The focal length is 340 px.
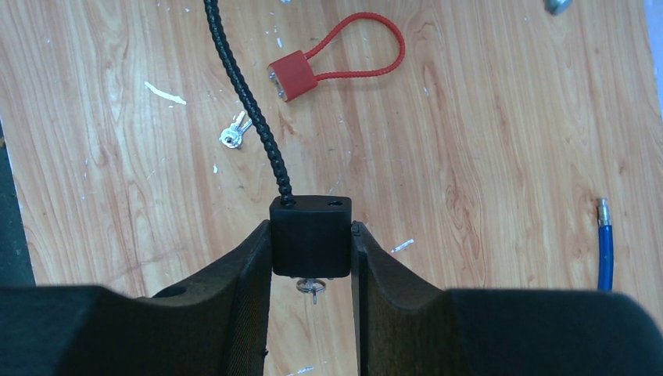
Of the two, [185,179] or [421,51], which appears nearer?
[185,179]

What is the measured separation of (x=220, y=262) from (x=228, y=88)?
0.22 metres

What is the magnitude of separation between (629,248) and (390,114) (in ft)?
1.19

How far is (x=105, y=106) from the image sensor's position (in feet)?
0.85

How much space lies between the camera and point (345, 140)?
0.31 m

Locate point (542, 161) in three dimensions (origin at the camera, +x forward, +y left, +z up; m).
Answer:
(0.383, -0.246, 0.028)

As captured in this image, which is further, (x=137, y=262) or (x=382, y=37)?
(x=382, y=37)

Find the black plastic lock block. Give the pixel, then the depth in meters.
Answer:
[310, 223], 0.133 meters

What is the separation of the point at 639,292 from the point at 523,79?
0.31m

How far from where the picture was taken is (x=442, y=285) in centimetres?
34.0

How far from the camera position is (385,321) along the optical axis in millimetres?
63

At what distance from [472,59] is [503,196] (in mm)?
151

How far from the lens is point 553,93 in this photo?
1.282 ft

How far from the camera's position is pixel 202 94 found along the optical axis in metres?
0.28

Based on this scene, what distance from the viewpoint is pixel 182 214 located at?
27.2 centimetres

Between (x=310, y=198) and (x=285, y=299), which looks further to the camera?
(x=285, y=299)

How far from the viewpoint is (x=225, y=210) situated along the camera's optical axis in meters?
0.28

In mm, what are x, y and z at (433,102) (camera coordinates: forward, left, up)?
(343, -107, 85)
